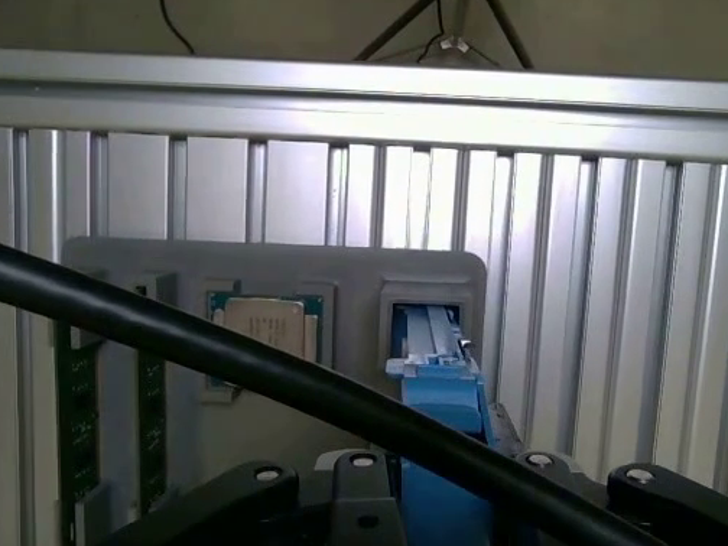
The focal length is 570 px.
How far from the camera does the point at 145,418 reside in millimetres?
268

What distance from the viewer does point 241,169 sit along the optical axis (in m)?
0.277

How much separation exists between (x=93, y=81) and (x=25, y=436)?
183 mm

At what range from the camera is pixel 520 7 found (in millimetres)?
1065

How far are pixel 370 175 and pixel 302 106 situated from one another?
0.047 m

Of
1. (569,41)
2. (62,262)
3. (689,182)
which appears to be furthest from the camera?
(569,41)

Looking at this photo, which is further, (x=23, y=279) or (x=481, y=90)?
(x=481, y=90)

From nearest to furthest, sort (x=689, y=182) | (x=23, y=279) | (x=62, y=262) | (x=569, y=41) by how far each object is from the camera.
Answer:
1. (x=23, y=279)
2. (x=689, y=182)
3. (x=62, y=262)
4. (x=569, y=41)

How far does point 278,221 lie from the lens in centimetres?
27.7

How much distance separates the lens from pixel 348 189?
10.77 inches

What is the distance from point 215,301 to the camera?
0.267 m

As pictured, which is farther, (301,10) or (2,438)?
(301,10)

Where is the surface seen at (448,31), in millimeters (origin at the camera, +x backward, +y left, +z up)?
(-1003, -151, 431)

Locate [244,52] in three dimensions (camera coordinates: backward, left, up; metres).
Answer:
(-1.109, 0.229, 0.426)

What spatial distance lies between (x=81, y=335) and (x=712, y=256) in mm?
298

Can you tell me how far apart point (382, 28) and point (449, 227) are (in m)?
0.927

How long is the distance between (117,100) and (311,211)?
0.109 m

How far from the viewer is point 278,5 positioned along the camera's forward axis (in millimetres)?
1098

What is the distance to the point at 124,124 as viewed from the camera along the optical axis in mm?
280

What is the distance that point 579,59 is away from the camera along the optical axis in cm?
106.3

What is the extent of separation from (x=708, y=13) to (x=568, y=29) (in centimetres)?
27.0

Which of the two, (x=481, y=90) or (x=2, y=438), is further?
(x=2, y=438)

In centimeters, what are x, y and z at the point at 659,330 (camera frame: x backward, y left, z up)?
(-26.8, -14.4, -2.8)
